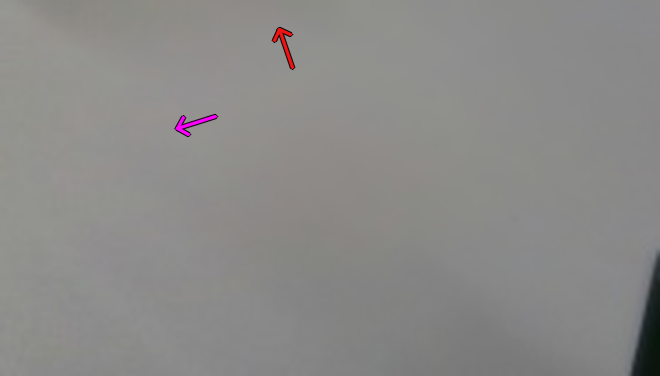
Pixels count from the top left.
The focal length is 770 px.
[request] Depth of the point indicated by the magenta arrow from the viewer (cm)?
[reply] 23.2 centimetres.
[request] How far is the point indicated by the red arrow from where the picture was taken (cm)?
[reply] 26.4 centimetres.
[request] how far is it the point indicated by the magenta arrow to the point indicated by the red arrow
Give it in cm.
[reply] 5.6 centimetres.
